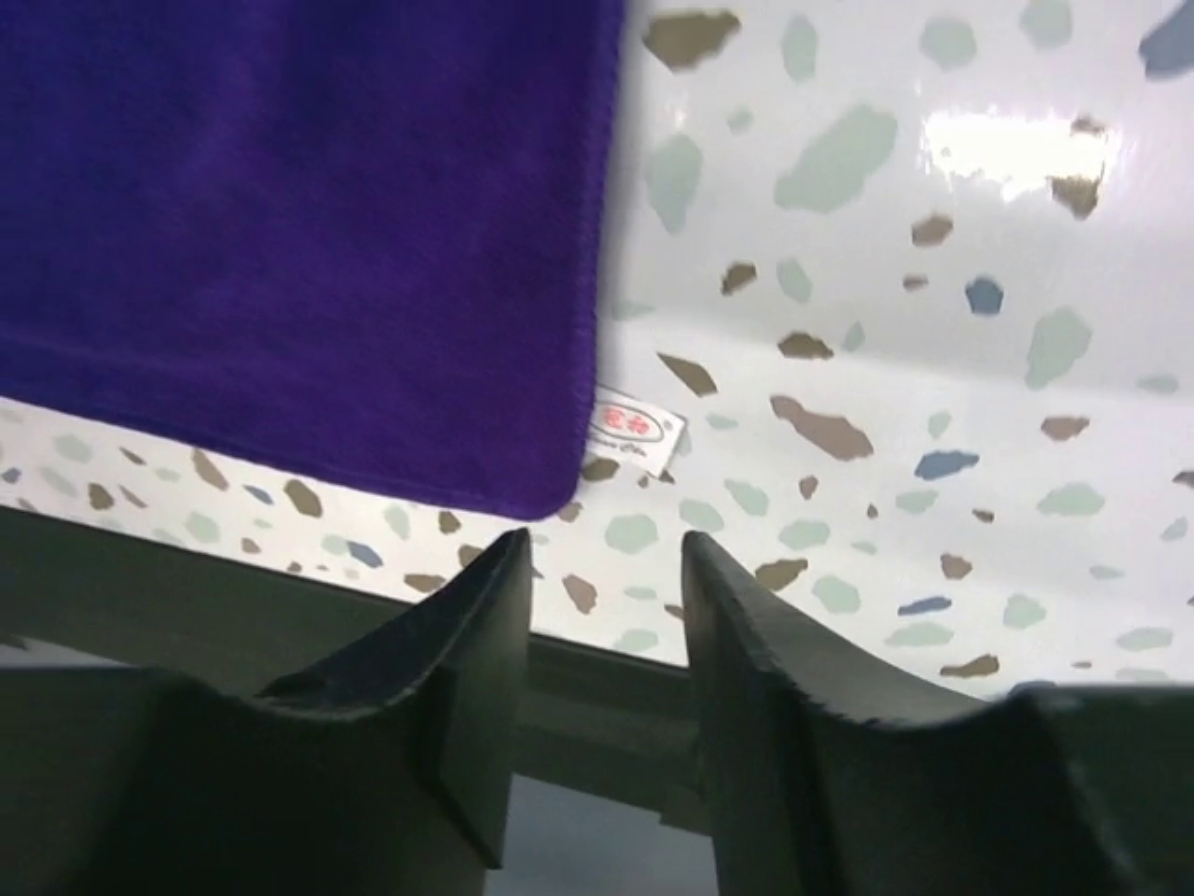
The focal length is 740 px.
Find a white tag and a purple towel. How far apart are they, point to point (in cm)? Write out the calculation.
White tag: at (631, 430), depth ≈ 21.7 cm
Purple towel: at (301, 224), depth ≈ 19.8 cm
Difference in the image plane ≈ 10.5 cm
Depth difference = 21.7 − 19.8 = 1.9 cm
Straight-line distance = √(difference in the image plane² + depth difference²) = √(10.5² + 1.9²) = 10.7 cm
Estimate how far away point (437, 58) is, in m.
0.161
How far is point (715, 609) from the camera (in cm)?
10.2
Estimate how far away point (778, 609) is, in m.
0.100
